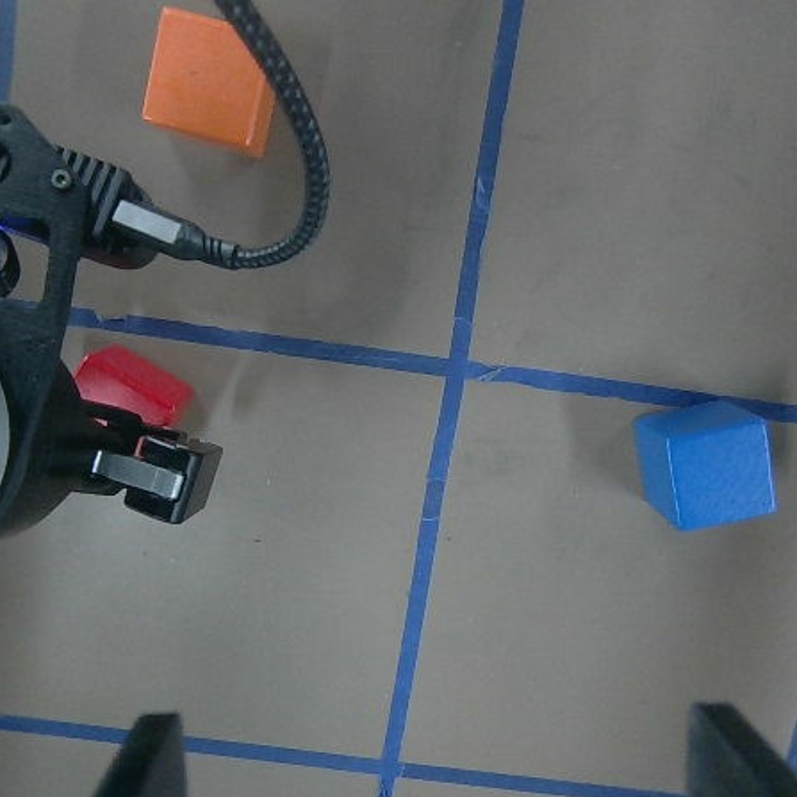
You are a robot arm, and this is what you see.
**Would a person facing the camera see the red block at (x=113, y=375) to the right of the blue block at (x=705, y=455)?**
Yes

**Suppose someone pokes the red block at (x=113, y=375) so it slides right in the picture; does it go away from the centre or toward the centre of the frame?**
Toward the centre

